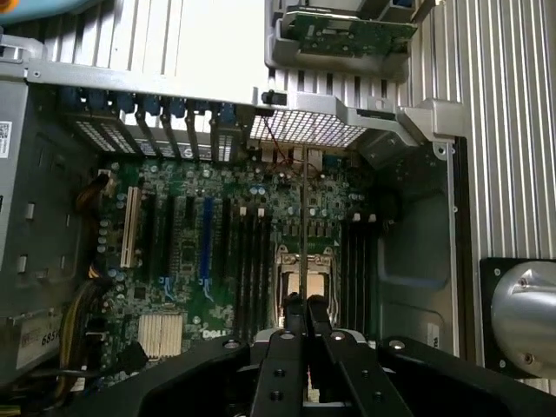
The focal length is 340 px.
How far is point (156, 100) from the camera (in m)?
0.271
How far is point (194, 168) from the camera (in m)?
0.398
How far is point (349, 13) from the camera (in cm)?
39.7
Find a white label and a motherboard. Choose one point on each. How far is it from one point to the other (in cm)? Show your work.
White label: at (39, 339), depth: about 27.7 cm
Motherboard: at (201, 243), depth: about 38.5 cm
Offset across the image: about 13.0 cm
Depth offset = 38.5 - 27.7 = 10.8 cm
Straight-line distance = sqrt(offset across the image^2 + depth offset^2) = sqrt(13.0^2 + 10.8^2) = 16.9 cm
